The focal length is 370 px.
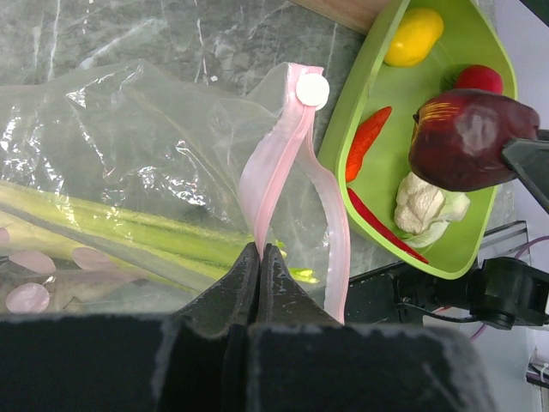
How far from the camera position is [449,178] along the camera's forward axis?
0.869ft

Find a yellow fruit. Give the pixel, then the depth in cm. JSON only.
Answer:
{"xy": [413, 36], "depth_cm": 46.6}

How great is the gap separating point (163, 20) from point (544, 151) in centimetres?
34.9

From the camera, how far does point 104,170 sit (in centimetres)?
33.2

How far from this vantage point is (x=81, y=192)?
32.0cm

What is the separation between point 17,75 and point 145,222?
0.525ft

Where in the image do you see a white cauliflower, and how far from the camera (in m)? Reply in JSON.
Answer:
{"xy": [425, 206], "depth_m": 0.453}

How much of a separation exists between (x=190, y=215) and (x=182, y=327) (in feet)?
1.071

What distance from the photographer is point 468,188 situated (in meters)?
0.266

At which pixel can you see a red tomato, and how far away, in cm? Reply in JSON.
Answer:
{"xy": [479, 78], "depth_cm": 52.8}

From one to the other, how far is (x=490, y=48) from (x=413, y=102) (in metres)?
0.133

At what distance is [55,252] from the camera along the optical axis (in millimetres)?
288

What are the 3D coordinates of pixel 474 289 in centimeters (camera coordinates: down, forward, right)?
(11.2, 48.8, 26.9)

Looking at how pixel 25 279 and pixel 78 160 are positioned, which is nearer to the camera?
pixel 25 279

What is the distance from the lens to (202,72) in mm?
388

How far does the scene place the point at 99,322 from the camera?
0.114ft

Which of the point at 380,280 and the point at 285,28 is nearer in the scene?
the point at 285,28

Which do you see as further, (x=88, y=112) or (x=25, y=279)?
(x=88, y=112)

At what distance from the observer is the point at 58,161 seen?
31.4 centimetres

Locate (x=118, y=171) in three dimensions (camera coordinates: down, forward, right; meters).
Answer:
(-0.031, 0.338, -0.141)
